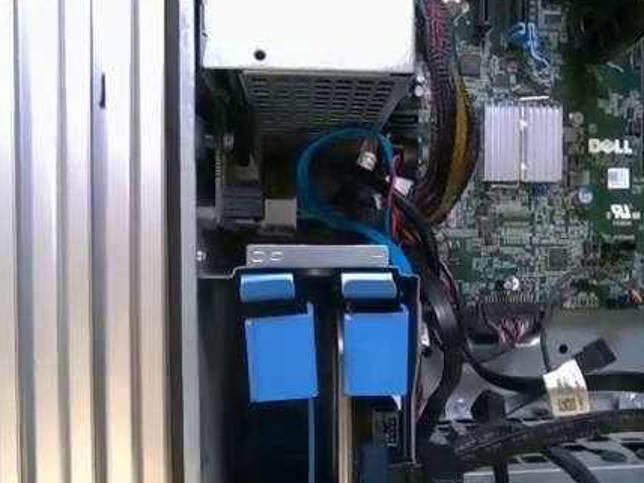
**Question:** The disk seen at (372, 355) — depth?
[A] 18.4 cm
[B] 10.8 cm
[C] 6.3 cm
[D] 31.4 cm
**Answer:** A

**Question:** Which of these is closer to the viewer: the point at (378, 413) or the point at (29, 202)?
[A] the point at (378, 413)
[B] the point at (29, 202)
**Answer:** A

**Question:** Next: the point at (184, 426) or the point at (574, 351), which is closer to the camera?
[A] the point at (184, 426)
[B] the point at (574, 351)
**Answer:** A

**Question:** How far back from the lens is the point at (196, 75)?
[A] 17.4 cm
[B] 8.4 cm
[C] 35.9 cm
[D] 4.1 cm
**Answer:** A

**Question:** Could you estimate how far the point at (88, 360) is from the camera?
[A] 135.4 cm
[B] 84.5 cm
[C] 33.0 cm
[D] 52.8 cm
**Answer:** C

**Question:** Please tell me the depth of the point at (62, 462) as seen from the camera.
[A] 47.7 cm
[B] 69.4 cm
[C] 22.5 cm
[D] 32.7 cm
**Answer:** D

